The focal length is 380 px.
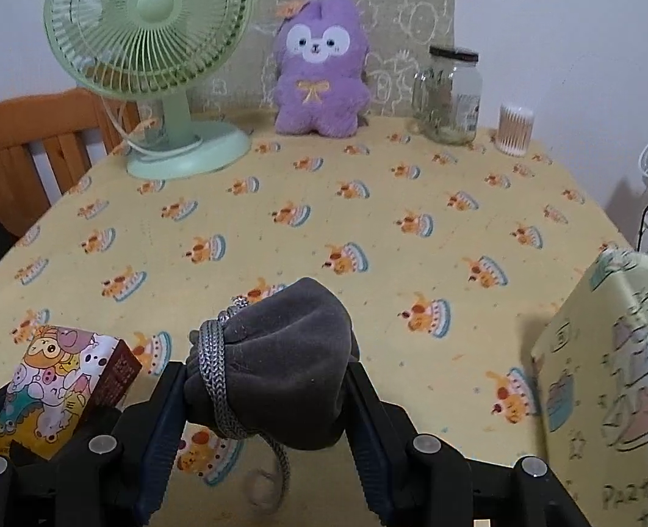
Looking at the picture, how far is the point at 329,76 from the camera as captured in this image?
47.5 centimetres

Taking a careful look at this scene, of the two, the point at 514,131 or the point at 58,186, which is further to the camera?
the point at 58,186

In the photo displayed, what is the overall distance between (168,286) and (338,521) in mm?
211

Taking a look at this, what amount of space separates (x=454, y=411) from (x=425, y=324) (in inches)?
2.68

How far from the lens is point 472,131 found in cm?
51.1

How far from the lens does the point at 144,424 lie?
79mm

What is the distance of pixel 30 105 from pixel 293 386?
31.76 inches

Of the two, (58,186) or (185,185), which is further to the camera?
(58,186)

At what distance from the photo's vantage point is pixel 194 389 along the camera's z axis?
102 mm

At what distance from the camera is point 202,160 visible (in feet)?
1.434

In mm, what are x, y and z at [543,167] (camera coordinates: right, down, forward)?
(338, -145, 487)

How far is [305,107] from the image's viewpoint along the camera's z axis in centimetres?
49.8

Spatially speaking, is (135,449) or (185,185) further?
(185,185)

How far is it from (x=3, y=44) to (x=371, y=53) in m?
0.740

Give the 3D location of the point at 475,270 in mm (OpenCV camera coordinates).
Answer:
(127, 5, 296)

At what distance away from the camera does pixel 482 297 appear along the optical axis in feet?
0.890

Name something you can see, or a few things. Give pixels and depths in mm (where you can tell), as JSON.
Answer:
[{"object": "grey drawstring pouch", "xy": [291, 352], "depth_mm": 106}, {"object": "cotton-swab tub", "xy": [515, 129], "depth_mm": 489}, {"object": "wooden headboard", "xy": [4, 156], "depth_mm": 603}, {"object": "glass jar", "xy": [446, 95]}, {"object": "purple plush toy", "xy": [318, 68], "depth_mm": 472}, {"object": "green desk fan", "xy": [151, 40], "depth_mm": 289}]

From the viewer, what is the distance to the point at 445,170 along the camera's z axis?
44.4 centimetres
